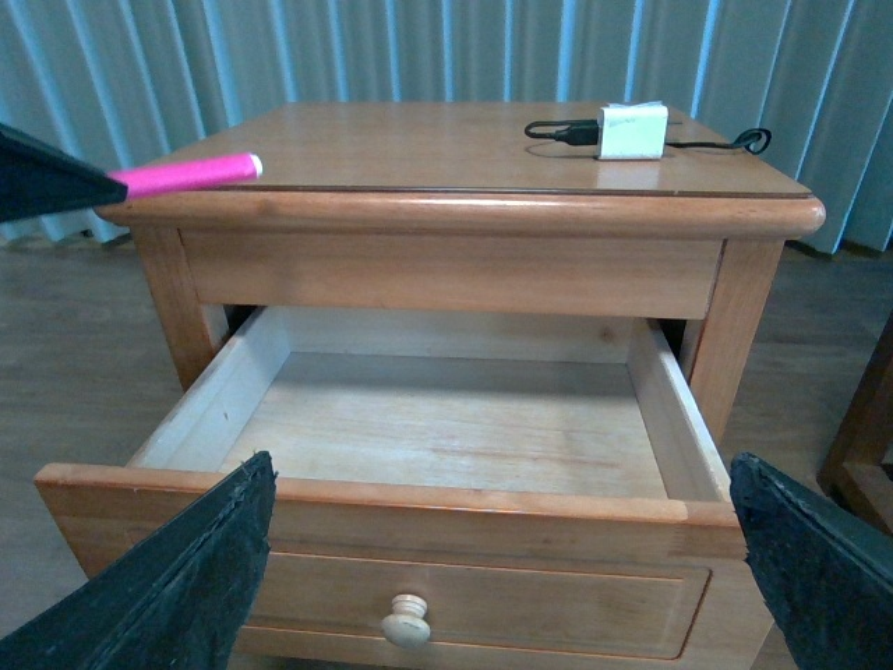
> Check whether the end effector's approach axis comes within 50 mm of the white charger block at (634, 129). Reply YES or NO.
NO
> Which of the drawer at (516, 471) and the round pale knob at (405, 627) is closer to the fingertips?
the round pale knob
